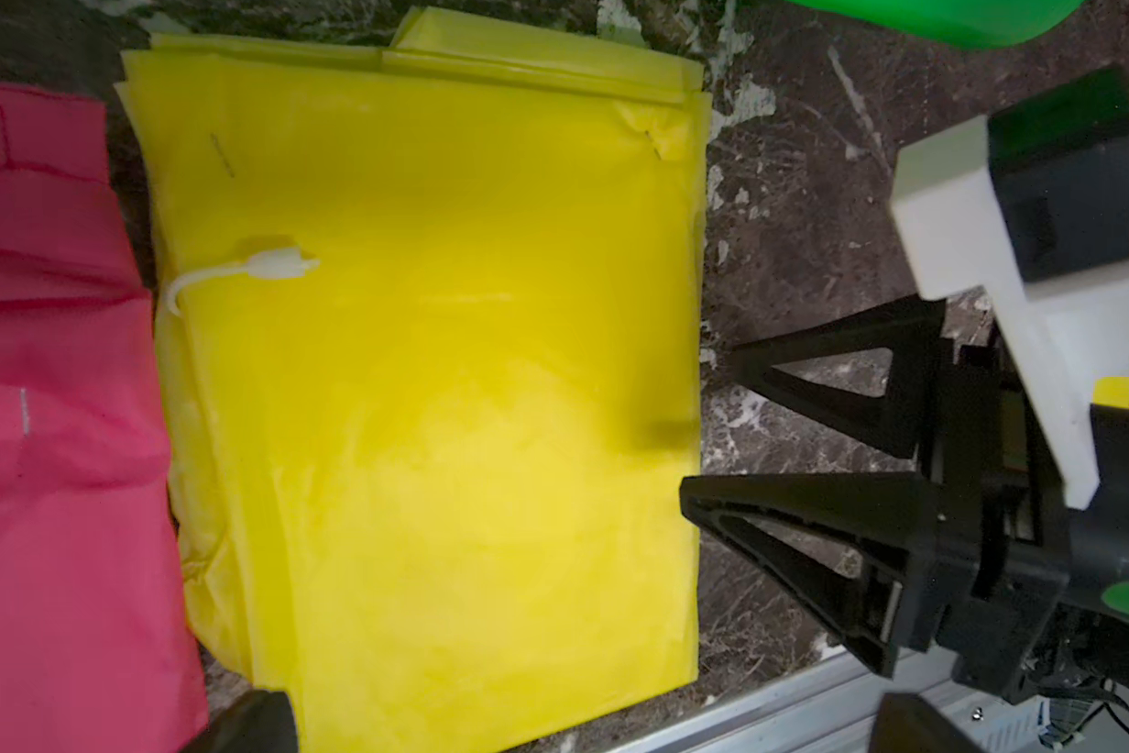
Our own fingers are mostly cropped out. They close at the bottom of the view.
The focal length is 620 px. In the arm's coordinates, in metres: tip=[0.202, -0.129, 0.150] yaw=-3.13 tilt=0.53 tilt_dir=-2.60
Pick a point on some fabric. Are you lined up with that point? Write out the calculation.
Fabric: at (432, 409)
Where the gripper would land: (415, 464)
Gap right in the picture ≈ 0.006 m
Gap up in the picture ≈ 0.017 m
Picture right, in the arm's axes = (cos(yaw), sin(yaw)) = (cos(-3.13), sin(-3.13)) = (-1.000, -0.012)
Picture up, in the arm's axes = (-sin(yaw), cos(yaw)) = (0.012, -1.000)
Move = gap right × picture right + gap up × picture up = 0.006 × (-1.000, -0.012) + 0.017 × (0.012, -1.000) = (-0.006, -0.017) m
Goal = tip + move = (0.202, -0.129) + (-0.006, -0.017) = (0.196, -0.146) m
Length of the move = √((-0.006)² + (-0.017)²) = 0.018 m
Lined up (within 0.02 m)? 0.018 < 0.02, so yes
